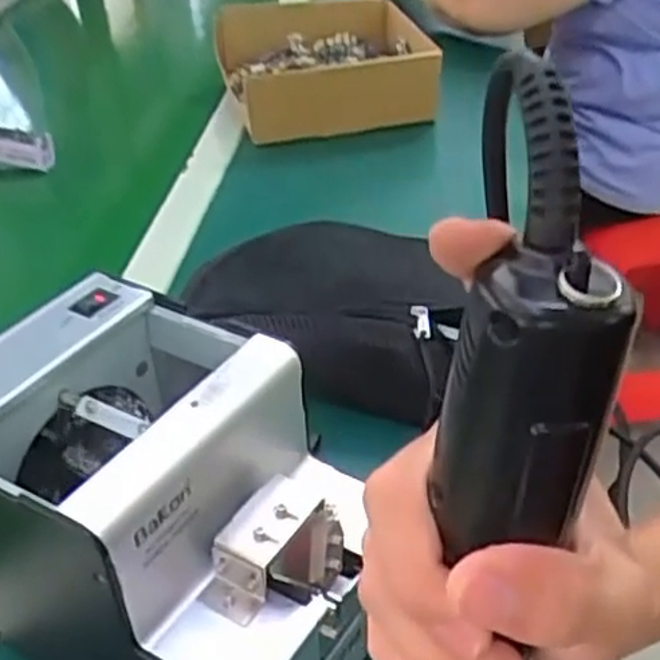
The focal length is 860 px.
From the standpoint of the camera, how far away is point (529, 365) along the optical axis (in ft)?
0.602

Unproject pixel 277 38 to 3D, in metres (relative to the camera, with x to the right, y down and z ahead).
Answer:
(-0.065, -0.364, 1.116)

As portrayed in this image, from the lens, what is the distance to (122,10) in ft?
7.070

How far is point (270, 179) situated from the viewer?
2.958 feet

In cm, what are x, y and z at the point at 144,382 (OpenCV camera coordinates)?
(-9.2, 2.7, 42.9)

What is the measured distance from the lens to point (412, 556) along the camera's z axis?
21.1cm

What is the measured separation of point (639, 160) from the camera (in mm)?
1249

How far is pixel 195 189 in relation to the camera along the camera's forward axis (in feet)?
3.087

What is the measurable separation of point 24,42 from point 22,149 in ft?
2.906

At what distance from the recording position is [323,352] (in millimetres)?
545

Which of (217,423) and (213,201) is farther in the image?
(213,201)

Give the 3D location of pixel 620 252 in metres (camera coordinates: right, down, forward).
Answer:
(0.475, -0.125, 1.405)

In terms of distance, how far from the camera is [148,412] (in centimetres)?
43.7

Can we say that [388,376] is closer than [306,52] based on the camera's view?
Yes

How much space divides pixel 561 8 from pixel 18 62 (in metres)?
1.020

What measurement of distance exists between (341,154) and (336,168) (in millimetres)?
15

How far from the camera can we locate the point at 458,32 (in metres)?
1.162

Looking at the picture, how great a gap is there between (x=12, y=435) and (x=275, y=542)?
4.68 inches

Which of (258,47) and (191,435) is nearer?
(191,435)

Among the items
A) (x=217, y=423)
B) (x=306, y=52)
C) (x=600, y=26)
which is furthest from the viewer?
(x=600, y=26)

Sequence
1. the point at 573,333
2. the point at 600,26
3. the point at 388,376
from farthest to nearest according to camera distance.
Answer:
the point at 600,26 → the point at 388,376 → the point at 573,333

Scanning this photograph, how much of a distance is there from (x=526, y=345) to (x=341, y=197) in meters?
0.770

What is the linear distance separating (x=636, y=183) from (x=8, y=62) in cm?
113.7
